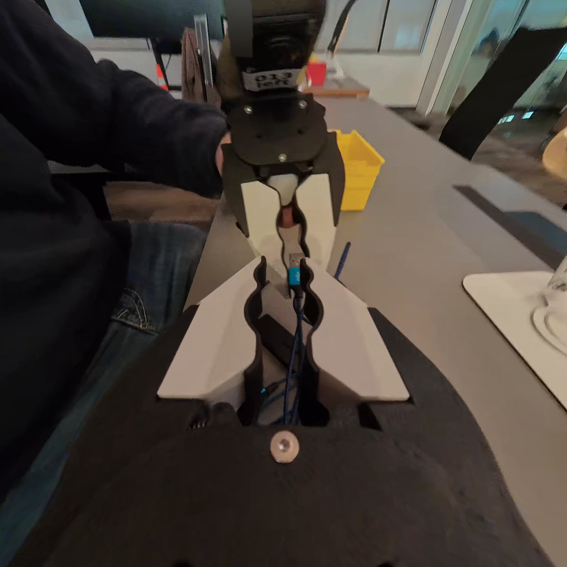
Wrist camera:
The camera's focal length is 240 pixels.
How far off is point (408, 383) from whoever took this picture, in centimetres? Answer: 6.7 centimetres
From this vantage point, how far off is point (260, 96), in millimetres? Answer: 172 millimetres
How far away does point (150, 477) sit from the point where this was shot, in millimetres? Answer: 45 millimetres
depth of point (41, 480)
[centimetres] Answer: 22.8 centimetres
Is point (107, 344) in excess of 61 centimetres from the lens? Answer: Nope
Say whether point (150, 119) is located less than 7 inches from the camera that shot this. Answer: Nope
